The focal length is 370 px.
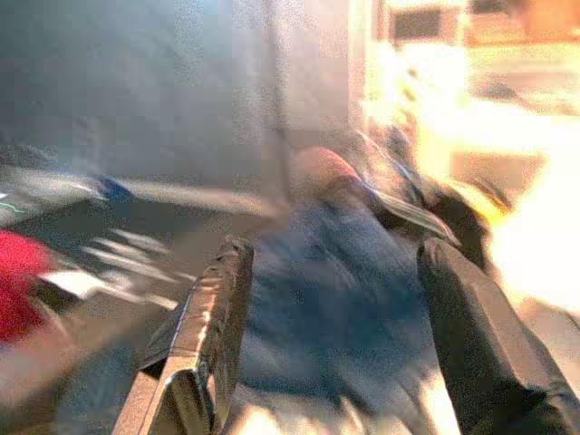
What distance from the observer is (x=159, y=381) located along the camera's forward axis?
6.3cm

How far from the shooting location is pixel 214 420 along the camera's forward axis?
70 millimetres

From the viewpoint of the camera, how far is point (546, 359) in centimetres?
6.6

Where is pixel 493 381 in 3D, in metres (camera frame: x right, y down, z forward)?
(0.036, 0.029, 0.065)

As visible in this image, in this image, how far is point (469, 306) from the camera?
7.7 cm

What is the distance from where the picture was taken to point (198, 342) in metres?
0.068

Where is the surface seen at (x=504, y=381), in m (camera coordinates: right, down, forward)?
(0.037, 0.029, 0.063)

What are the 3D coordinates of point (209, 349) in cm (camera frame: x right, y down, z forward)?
(-1.6, 2.5, 6.9)

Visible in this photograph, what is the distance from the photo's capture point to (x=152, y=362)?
0.218ft

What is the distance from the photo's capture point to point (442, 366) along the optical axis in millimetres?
85

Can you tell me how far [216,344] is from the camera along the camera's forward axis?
0.232ft

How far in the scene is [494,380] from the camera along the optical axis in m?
0.065
